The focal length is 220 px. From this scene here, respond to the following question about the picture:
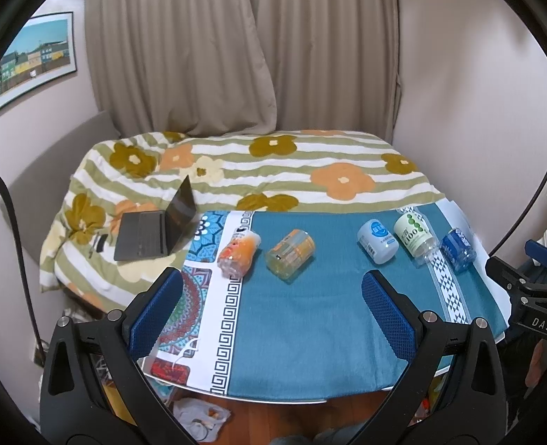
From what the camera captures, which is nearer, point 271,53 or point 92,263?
point 92,263

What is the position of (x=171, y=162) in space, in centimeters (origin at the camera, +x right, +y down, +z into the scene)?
(-58.3, -33.8, 109.9)

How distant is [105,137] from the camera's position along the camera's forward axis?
106.8 centimetres

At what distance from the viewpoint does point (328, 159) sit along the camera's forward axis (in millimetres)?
1022

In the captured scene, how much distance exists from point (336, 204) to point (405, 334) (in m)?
0.769

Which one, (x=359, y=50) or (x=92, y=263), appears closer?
(x=92, y=263)

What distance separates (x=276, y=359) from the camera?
27.9 cm

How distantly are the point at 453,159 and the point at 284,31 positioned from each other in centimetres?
121.9

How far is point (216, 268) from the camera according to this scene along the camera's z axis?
0.407 metres

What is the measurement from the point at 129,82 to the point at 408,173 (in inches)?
70.25

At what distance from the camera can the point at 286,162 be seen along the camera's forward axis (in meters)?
1.014

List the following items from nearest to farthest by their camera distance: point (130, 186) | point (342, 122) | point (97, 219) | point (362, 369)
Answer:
point (362, 369) → point (97, 219) → point (130, 186) → point (342, 122)

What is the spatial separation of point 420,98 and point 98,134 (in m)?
2.070

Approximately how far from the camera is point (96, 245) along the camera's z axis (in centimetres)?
66.0

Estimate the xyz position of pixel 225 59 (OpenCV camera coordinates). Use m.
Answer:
(-0.285, -0.957, 0.985)

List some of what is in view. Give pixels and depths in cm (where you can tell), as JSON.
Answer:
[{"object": "open laptop", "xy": [158, 225], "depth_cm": 77.5}, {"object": "dark blue cup", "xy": [459, 249]}, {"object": "pale blue cup", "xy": [377, 241], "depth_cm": 36.7}, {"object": "flowered quilt", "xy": [275, 169], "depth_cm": 97.5}, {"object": "green-and-white cup", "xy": [415, 238], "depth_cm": 36.6}, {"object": "orange-and-white cup", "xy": [239, 252], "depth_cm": 36.6}]

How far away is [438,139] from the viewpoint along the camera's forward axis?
0.862 metres

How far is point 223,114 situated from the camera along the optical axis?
1.280 m
